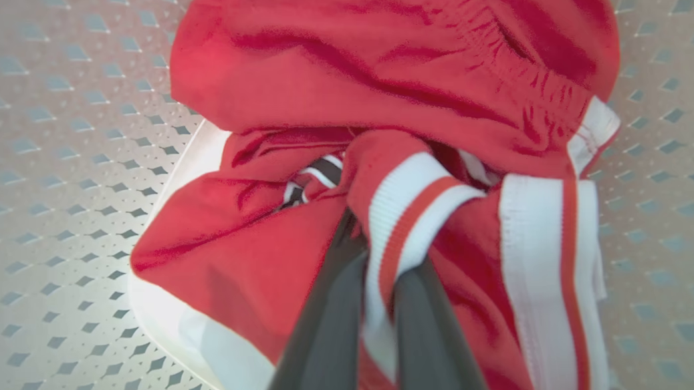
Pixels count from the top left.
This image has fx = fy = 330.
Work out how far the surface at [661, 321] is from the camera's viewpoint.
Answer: Around 10.5cm
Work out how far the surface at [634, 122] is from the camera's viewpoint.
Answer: Around 13.5cm
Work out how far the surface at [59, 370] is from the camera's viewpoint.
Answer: Around 13.3cm
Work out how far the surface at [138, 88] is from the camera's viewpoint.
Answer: Around 12.6cm
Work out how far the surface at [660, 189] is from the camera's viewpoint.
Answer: Around 12.3cm
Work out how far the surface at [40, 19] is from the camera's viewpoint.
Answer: Around 9.0cm
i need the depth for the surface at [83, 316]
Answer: Around 14.5cm
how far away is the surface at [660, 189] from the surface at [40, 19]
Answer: Around 22.2cm
